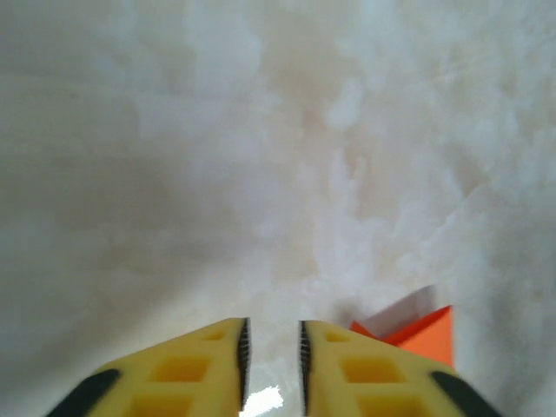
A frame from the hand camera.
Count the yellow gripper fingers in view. Two gripper fingers.
If I'm looking through this camera, how far away is the paper plane at 427,335 (mm)? 162 mm
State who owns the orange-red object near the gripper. The photo can't show who owns the orange-red object.
How long would a straight line from the surface at 306,173 to the surface at 401,29 be (mm)? 90 mm
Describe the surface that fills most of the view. It is a pale, whitish surface with blotchy beige and grey patches.
What distance is there between the surface at 434,228 and the paper plane at 427,335 (mm)? 55 mm
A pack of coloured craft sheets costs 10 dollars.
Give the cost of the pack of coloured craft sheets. The pack of coloured craft sheets costs 10 dollars.
Is the surface at 434,228 more than 90 mm from where the picture was taken? Reply YES or NO. YES
